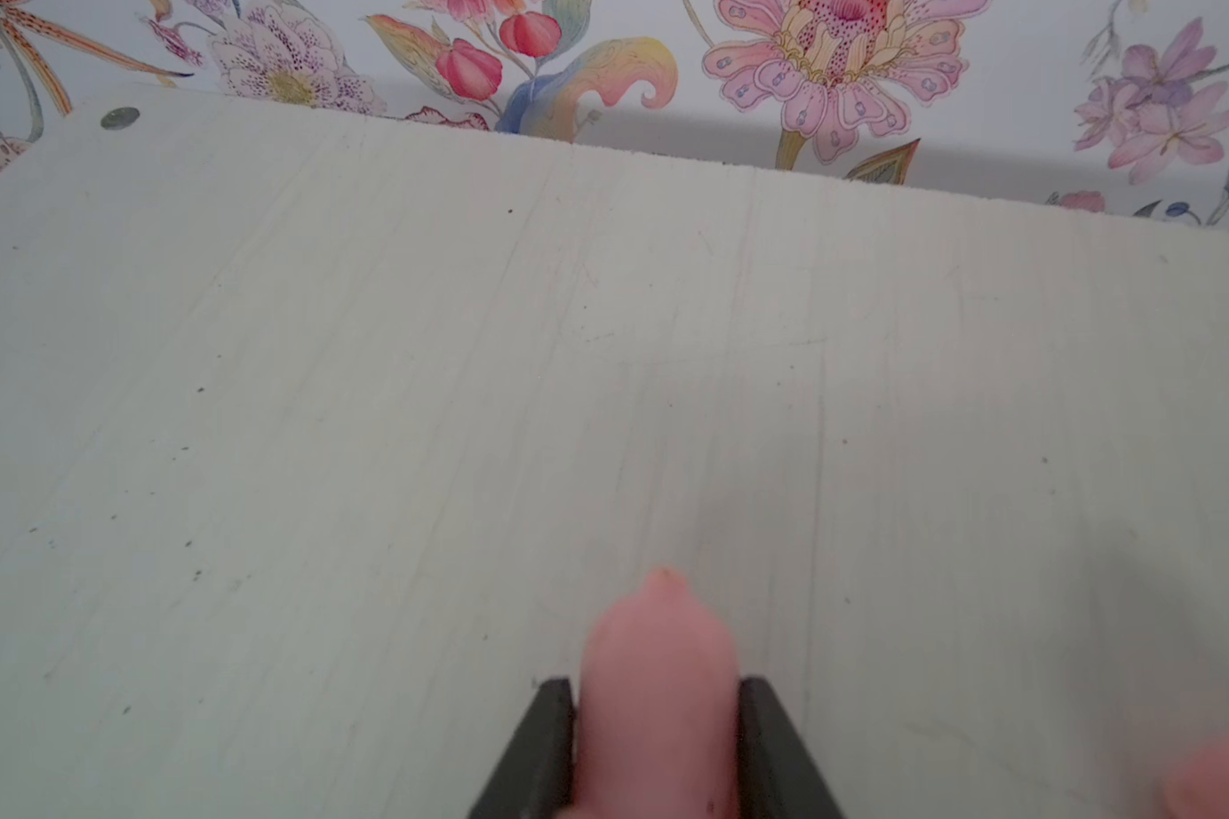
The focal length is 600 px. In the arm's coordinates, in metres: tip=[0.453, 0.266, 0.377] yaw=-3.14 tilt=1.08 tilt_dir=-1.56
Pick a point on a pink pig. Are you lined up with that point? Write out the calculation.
Pink pig: at (656, 754)
Where the gripper would land if it went straight down: (644, 710)
Gap right in the picture: about 0.001 m
Gap up in the picture: about -0.007 m
Picture right, in the arm's axes = (cos(yaw), sin(yaw)) = (cos(-3.14), sin(-3.14)) = (-1.000, -0.002)
Picture up, in the arm's axes = (-sin(yaw), cos(yaw)) = (0.002, -1.000)
Move = gap right * picture right + gap up * picture up = 0.001 * (-1.000, -0.002) + (-0.007) * (0.002, -1.000) = (-0.001, 0.007) m
Goal = tip + move = (0.453, 0.266) + (-0.001, 0.007) = (0.452, 0.273) m
Length of the move = sqrt((-0.001)^2 + 0.007^2) = 0.007 m
Lined up (within 0.02 m)? 0.007 < 0.02, so yes
